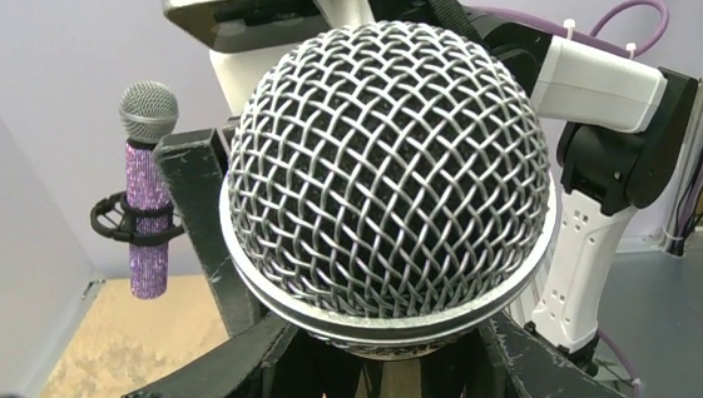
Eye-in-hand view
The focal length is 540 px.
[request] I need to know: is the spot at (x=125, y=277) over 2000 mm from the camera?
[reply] no
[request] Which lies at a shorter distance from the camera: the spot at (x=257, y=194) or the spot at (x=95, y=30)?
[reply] the spot at (x=257, y=194)
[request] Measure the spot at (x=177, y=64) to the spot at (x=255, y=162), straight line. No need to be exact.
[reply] 787 mm
